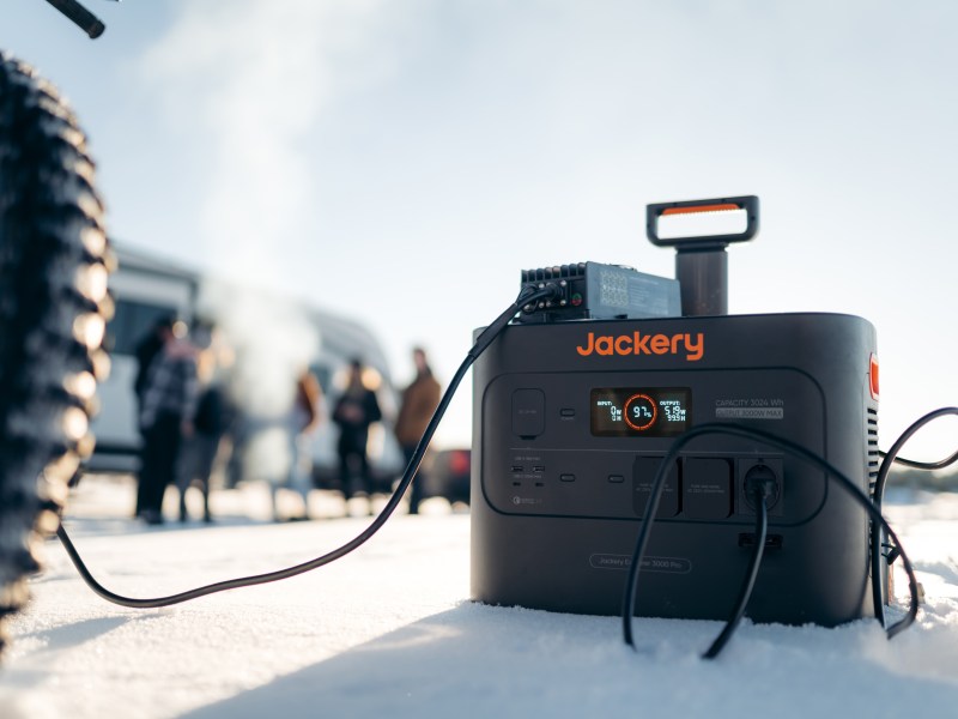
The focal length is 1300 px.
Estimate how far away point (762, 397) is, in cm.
143.4
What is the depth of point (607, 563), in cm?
146.2
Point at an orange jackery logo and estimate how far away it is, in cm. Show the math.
Pixel: (646, 344)
Edges: (577, 345), (704, 344)
Span in the image = √((704 − 577)² + (345 − 344)²) = 127 px
Physical span ≈ 14.3 cm
Depth = focal length × physical span / span in the image = 1300 × 14.3 / 127 = 146.4 cm
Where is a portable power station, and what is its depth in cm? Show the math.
Pixel: (622, 431)
Edges: (474, 464), (877, 446)
Span in the image = √((877 − 474)² + (464 − 446)²) = 403 px
Physical span ≈ 45.0 cm
Depth = focal length × physical span / span in the image = 1300 × 45.0 / 403 = 145.2 cm
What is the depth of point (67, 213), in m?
1.184
